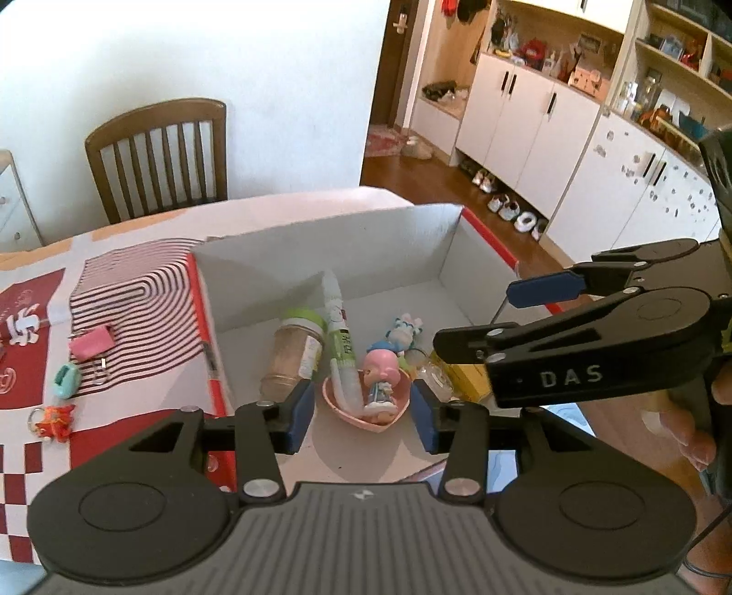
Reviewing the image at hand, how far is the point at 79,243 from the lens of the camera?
371 mm

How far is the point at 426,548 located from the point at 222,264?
10.42 inches

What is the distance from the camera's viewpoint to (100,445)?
216 mm

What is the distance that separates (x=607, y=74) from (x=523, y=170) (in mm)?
869

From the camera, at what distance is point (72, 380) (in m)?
0.235

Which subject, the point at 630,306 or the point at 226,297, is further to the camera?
the point at 226,297

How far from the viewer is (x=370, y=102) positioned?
106.9 centimetres

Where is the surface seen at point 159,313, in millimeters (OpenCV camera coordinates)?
(-214, 9, 317)

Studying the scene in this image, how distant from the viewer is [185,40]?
64.2 centimetres

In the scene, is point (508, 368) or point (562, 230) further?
point (562, 230)

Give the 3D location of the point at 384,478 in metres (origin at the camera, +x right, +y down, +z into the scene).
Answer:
(0.017, 0.138, 0.248)

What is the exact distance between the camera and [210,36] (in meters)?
0.669

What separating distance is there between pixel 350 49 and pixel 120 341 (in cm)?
106.7

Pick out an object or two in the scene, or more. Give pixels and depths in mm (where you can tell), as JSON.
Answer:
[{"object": "pink-haired figurine", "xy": [382, 375], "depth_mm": 264}, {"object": "open cardboard box", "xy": [320, 256], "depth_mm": 313}, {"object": "pink binder clip", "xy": [92, 341], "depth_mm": 261}, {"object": "white tube", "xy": [339, 339], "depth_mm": 287}, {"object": "red-orange keychain", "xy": [53, 421]}, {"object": "wooden chair", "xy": [158, 160], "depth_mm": 869}]

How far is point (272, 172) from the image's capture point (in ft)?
3.676

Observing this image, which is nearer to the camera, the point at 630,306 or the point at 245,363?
the point at 630,306

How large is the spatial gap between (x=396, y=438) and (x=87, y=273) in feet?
1.372

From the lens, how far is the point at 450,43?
7.054 feet
